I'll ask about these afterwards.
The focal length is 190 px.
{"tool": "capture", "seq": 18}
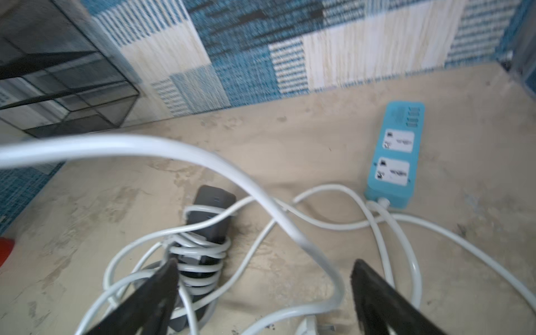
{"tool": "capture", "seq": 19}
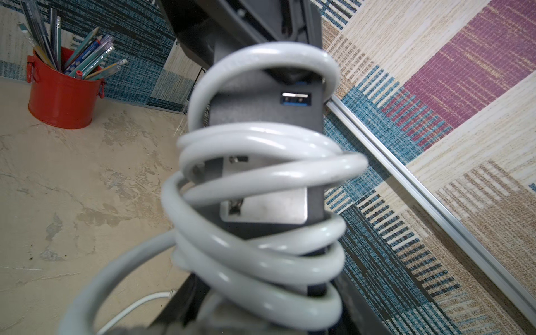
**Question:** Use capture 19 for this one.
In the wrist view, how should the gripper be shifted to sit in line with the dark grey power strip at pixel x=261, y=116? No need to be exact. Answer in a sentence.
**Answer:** Correction is 0 centimeters to the left and 7 centimeters up.

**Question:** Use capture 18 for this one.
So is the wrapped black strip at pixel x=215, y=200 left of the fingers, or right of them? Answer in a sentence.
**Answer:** I'd say left.

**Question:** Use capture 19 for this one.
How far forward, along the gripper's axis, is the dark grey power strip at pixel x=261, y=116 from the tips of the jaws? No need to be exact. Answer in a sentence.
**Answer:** That'd be 2 centimeters.

